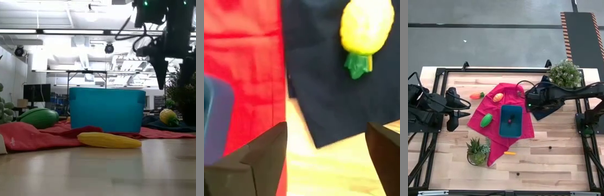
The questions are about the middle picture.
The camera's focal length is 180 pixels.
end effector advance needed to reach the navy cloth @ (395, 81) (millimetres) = 102
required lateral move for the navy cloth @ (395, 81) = right
